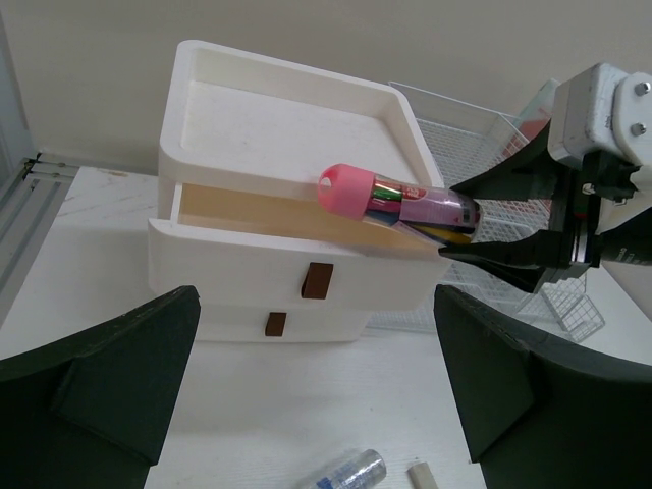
How far across, left or right, is the smooth white drawer box seen at (275, 122) from the jaws? Roughly is fine. 50 millimeters to the left.
What's the distance from the claw tips to the open top drawer seen at (254, 209)? Roughly is fine. 235 millimeters.
200 millimeters forward along the gripper axis — would that still leave it short of the smooth white drawer box seen at (275, 122)? Yes.
